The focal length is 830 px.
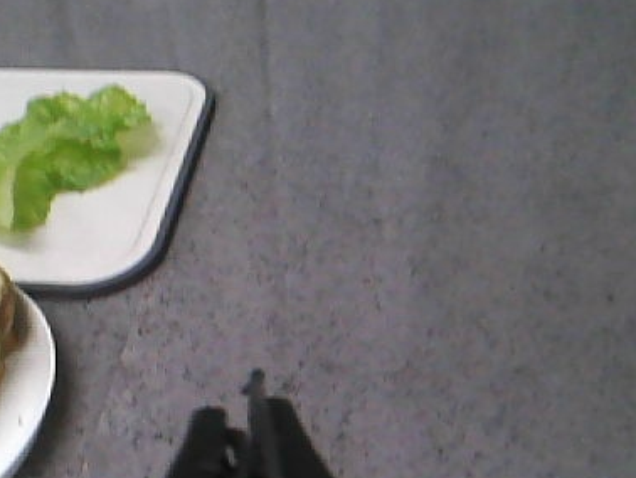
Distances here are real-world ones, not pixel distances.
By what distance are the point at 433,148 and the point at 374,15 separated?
0.666ft

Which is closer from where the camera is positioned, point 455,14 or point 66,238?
point 66,238

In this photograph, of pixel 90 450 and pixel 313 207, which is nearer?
pixel 90 450

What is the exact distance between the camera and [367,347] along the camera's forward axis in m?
0.404

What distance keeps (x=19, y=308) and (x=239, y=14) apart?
1.267ft

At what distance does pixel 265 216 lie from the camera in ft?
1.590

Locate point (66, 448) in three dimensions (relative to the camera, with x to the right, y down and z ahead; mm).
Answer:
(-111, 92, 357)

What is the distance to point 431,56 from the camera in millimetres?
635

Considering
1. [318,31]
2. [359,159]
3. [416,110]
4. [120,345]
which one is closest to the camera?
[120,345]

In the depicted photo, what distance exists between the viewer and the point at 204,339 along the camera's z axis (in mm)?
408

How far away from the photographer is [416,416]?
37.3 cm

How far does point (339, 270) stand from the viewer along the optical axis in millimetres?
448

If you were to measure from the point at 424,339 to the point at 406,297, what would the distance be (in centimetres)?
3.0

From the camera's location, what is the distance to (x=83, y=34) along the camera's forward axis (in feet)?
2.228

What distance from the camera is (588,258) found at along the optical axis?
454mm

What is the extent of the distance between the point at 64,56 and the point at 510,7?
36.3 centimetres

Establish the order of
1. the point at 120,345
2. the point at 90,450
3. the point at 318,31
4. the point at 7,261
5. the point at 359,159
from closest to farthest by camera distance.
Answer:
the point at 90,450, the point at 120,345, the point at 7,261, the point at 359,159, the point at 318,31

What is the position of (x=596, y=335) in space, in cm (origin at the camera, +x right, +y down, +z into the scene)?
(13.1, 4.6, 41.1)

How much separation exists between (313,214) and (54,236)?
0.491 ft

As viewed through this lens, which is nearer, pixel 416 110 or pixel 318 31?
pixel 416 110

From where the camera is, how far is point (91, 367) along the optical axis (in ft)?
1.289

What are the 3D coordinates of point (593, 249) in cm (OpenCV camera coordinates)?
(14.4, 0.6, 45.9)
